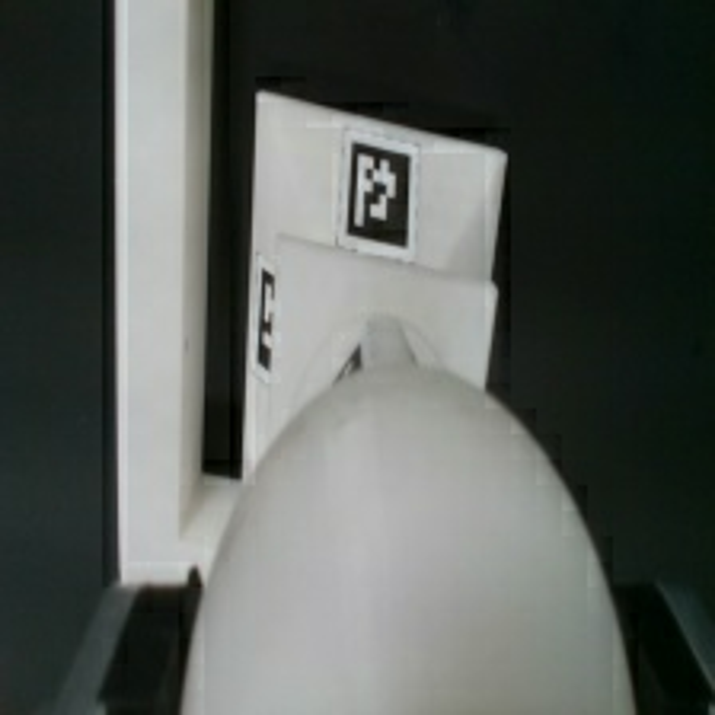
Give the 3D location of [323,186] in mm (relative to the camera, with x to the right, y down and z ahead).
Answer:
(-13, -32, 173)

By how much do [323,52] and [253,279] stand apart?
2.05 inches

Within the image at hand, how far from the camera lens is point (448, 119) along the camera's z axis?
0.182 meters

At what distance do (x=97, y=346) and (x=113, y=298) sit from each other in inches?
0.50

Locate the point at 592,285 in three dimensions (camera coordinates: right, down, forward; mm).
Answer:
(88, -14, 194)

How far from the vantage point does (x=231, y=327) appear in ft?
0.633

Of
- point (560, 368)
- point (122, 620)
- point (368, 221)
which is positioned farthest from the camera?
point (560, 368)

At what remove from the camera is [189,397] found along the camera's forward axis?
7.01 inches

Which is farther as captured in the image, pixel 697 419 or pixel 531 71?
pixel 697 419

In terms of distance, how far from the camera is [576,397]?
0.663ft

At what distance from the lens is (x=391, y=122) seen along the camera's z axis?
0.594ft

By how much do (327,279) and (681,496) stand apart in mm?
171

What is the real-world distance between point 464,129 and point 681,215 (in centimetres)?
8.5

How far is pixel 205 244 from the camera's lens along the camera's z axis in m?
0.183

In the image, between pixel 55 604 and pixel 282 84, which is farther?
pixel 55 604

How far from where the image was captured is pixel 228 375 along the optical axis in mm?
196

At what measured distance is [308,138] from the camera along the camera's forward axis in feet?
0.568

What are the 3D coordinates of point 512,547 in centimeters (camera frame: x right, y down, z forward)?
(1.9, 1.4, 6.3)

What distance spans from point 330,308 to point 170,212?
0.200 feet

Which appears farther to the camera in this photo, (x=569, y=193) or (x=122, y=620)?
(x=569, y=193)

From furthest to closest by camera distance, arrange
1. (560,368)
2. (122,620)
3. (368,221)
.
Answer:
(560,368)
(368,221)
(122,620)

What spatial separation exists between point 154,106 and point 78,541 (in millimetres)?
115

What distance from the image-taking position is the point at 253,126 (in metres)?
0.180
